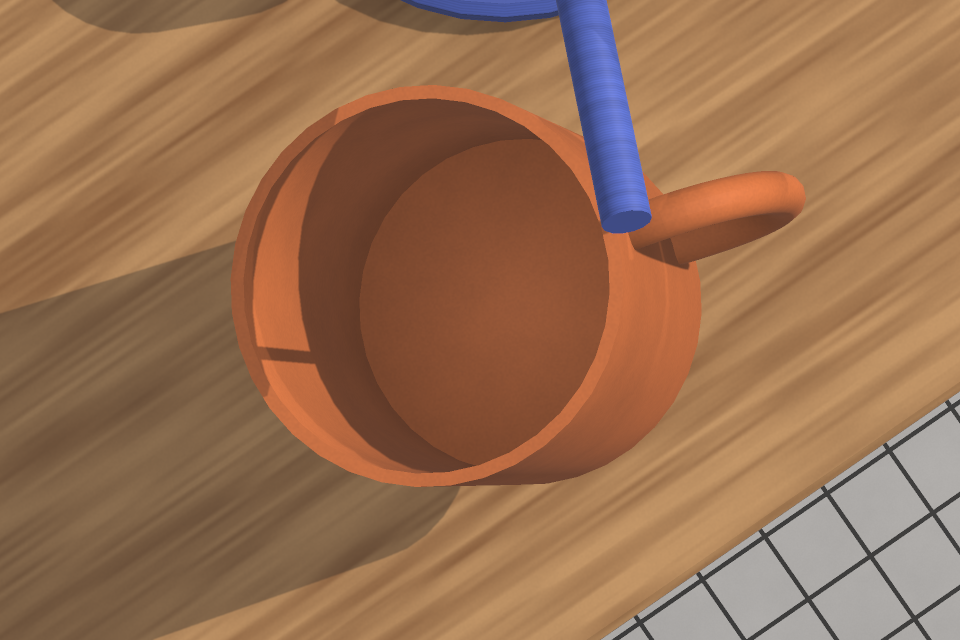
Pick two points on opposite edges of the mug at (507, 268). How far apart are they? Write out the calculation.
Real size: about 8.4 cm
Opposite edges: (450, 485), (547, 120)
Apparent size = sqrt((547 - 450)^2 + (485 - 120)^2) = 378 px
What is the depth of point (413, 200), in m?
0.985
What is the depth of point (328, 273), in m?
0.954
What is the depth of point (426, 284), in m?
0.984
